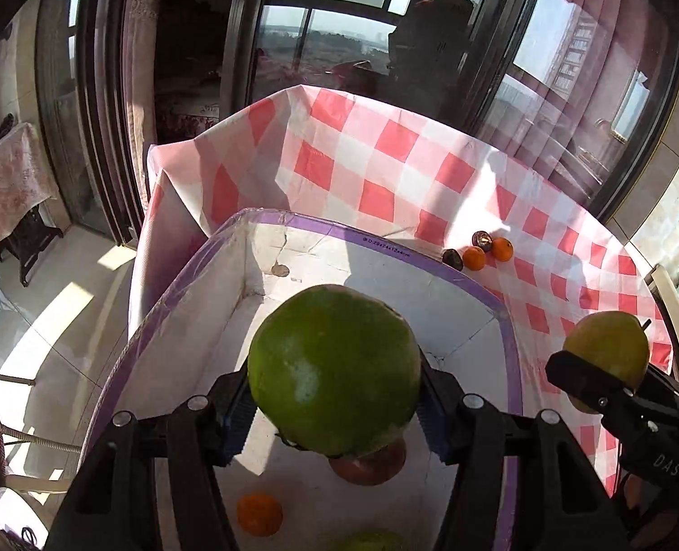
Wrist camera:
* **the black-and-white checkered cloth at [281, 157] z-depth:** black-and-white checkered cloth not visible
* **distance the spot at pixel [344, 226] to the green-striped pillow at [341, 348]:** not in view
